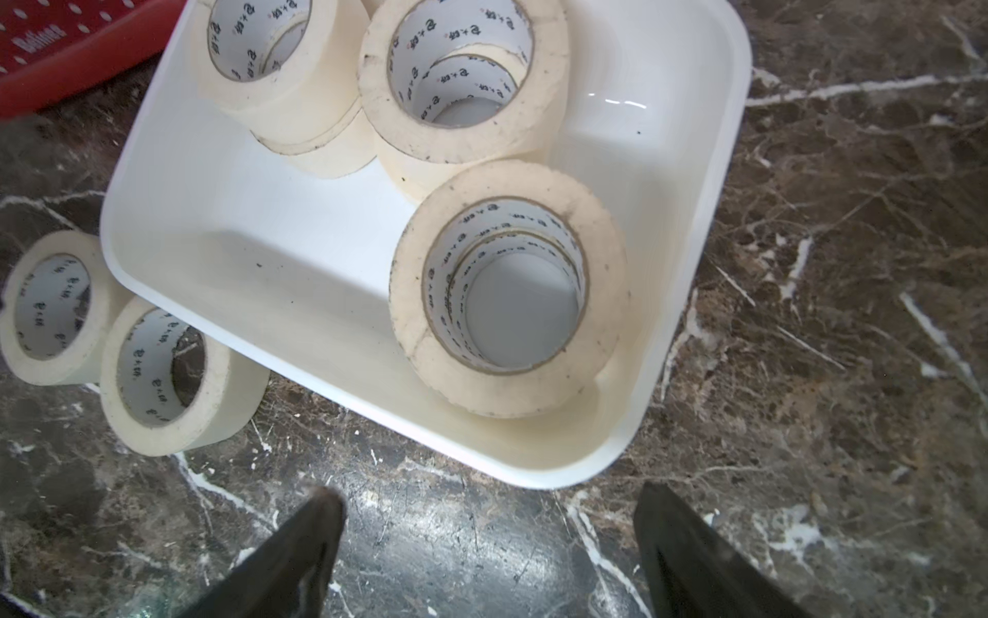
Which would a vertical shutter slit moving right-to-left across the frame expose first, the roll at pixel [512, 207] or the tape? The roll
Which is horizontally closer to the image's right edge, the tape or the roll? The roll
